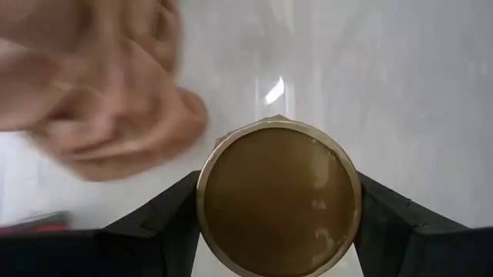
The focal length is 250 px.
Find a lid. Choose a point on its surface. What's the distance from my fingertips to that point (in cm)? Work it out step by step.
Where the fingertips would meet: pixel (271, 184), depth ≈ 11.0 cm
Lid: pixel (280, 187), depth ≈ 9.1 cm
Forward = object depth - fingertip depth = 9.1 - 11.0 = -1.9 cm
Right of the fingertips ≈ 0.2 cm
Down from the fingertips ≈ -0.2 cm
Total distance = √(forward² + right² + down²) = √((-1.9)² + 0.2² + (-0.2)²) = 1.9 cm
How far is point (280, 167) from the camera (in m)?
0.091
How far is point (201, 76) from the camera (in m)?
0.294
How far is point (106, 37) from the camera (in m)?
0.229
